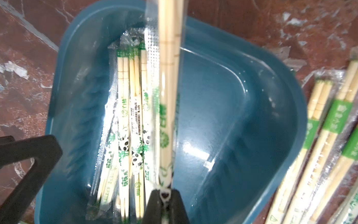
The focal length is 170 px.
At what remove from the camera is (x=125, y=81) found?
15.8 cm

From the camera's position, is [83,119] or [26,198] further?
[83,119]

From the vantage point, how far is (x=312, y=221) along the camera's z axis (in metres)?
0.202

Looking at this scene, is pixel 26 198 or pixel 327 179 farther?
pixel 327 179

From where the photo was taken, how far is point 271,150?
0.403ft

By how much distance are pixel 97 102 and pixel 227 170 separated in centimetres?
14.2

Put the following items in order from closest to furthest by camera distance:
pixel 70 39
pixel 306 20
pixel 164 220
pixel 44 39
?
pixel 164 220 → pixel 70 39 → pixel 306 20 → pixel 44 39

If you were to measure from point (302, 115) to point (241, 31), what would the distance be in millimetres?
83

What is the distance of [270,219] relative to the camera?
8.16 inches

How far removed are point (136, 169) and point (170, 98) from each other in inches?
5.94

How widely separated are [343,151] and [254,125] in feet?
0.316

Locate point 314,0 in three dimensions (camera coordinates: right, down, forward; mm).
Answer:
(106, -82, 140)

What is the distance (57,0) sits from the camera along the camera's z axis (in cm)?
15.5

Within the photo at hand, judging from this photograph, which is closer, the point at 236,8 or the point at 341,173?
the point at 236,8

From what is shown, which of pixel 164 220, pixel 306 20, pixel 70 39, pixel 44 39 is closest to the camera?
pixel 164 220

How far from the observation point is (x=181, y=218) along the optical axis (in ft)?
0.248

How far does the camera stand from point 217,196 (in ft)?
0.563

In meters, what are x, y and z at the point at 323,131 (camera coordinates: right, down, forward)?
(0.129, 0.015, 0.170)

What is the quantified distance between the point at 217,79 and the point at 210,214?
0.118 m

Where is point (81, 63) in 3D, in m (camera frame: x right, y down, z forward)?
(-0.081, -0.037, 0.134)

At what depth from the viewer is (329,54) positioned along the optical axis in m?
0.152

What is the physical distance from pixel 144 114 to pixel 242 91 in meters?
0.094

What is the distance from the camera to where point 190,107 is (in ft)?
0.571
